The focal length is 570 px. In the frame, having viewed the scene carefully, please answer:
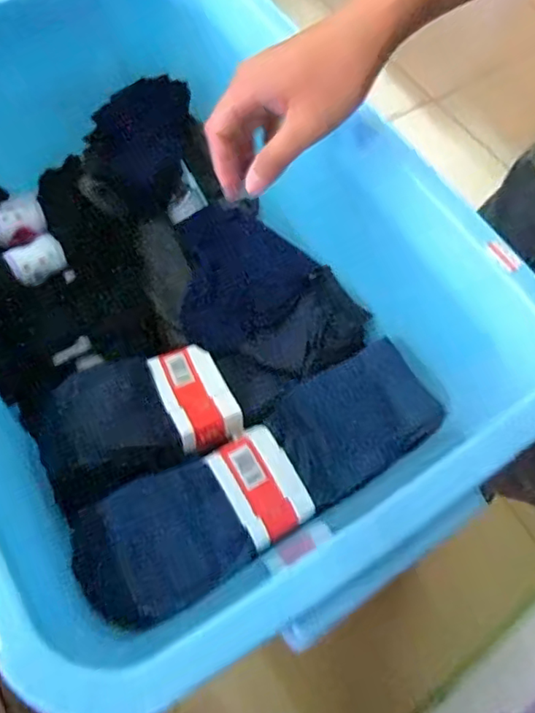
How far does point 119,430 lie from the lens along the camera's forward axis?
514 millimetres

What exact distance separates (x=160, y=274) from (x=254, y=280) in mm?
95

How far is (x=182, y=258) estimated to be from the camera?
0.565 m

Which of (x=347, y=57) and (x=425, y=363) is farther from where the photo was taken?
(x=425, y=363)

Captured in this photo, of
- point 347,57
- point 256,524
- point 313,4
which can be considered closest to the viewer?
point 347,57

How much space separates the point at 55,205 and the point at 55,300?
0.315 feet

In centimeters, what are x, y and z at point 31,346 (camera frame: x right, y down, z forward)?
(-22.6, -1.4, 51.6)

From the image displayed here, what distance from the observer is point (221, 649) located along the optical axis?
27.5 centimetres

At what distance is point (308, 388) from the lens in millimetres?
517

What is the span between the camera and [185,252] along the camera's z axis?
0.566 metres

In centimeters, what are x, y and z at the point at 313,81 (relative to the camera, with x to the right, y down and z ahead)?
(2.6, -17.1, 33.4)

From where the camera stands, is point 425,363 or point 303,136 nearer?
point 303,136

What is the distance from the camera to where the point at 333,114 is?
0.346 metres

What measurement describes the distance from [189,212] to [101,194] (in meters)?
0.091

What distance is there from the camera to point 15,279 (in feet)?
1.708

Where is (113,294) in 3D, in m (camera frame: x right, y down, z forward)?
(-0.158, -0.067, 0.550)

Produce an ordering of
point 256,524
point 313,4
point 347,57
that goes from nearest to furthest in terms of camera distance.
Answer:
point 347,57 → point 256,524 → point 313,4

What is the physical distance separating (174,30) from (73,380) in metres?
0.353

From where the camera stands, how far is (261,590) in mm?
292

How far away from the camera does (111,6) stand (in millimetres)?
471

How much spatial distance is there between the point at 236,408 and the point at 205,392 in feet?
0.105

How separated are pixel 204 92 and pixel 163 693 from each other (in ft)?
1.726

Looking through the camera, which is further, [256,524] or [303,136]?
[256,524]
